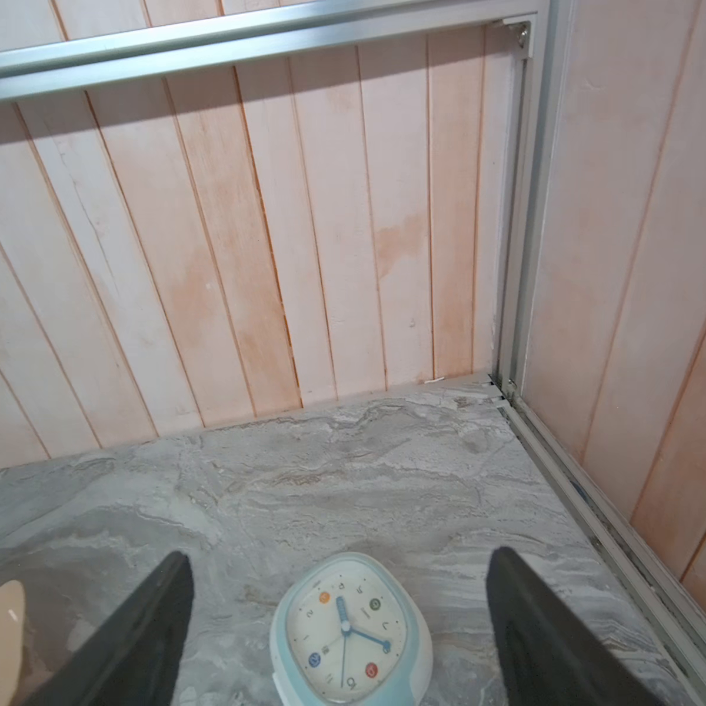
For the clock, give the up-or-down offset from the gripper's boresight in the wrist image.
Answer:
192 mm down.
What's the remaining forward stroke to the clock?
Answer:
~94 mm.
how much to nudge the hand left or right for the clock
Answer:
4 mm right.
